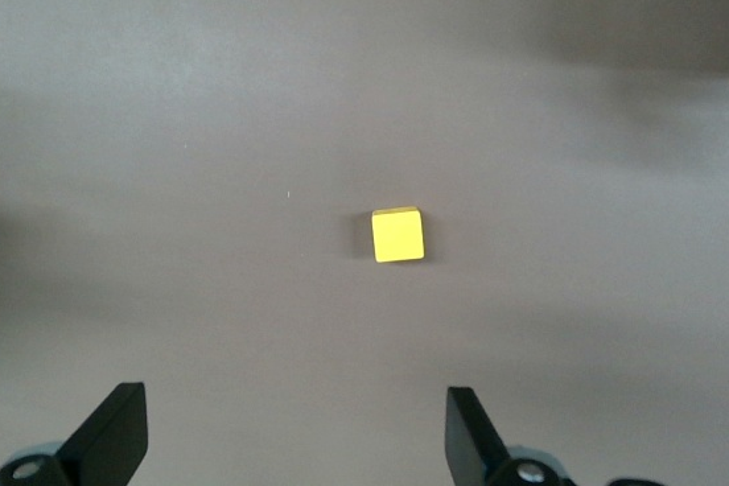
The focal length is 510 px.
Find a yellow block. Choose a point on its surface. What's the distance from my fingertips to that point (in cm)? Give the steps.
Where the fingertips would meet: at (301, 399), depth: about 16.4 cm
Yellow block: at (398, 227), depth: about 52.3 cm
Ahead = object depth - fingertip depth = 52.3 - 16.4 = 35.9 cm
Right of the fingertips: about 7.6 cm
Down from the fingertips: about -4.5 cm
Distance = sqrt(ahead^2 + right^2 + down^2) = sqrt(35.9^2 + 7.6^2 + (-4.5)^2) = 37.0 cm
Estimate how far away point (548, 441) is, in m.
0.58
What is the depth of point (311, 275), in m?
0.59
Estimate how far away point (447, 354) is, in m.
0.59
